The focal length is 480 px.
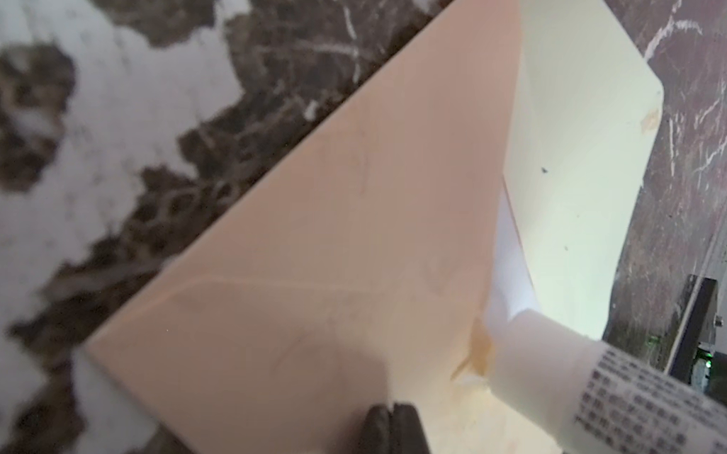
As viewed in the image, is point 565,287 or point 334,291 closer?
point 334,291

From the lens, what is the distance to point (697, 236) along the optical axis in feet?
1.233

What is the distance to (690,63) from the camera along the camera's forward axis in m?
0.279

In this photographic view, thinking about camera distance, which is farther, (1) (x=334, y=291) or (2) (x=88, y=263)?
(1) (x=334, y=291)

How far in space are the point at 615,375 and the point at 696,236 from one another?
33.7 centimetres

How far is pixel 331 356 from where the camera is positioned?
3.53 inches

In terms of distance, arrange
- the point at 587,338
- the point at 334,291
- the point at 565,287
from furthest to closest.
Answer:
the point at 565,287 → the point at 587,338 → the point at 334,291

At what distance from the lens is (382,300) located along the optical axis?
0.319 feet

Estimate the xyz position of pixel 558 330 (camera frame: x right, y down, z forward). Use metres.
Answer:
(0.047, 0.023, 0.117)

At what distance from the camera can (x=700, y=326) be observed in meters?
0.373

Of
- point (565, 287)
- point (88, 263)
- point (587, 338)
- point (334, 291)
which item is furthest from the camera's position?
point (565, 287)

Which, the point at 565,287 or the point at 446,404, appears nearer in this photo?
the point at 446,404

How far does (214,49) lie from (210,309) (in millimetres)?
34

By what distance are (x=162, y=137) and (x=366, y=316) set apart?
0.050 m

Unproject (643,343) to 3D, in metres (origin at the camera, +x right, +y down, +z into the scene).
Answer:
(0.162, 0.061, 0.277)

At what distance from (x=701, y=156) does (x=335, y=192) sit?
37.7 cm

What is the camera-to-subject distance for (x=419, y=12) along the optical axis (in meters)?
0.092

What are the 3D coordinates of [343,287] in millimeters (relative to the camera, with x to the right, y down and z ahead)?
(-3, 10, 89)

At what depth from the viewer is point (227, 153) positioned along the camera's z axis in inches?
2.69

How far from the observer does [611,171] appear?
0.595 feet

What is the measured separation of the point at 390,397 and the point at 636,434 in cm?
5.0

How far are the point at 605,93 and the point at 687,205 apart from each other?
217 mm

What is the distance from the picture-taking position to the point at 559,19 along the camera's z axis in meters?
0.134
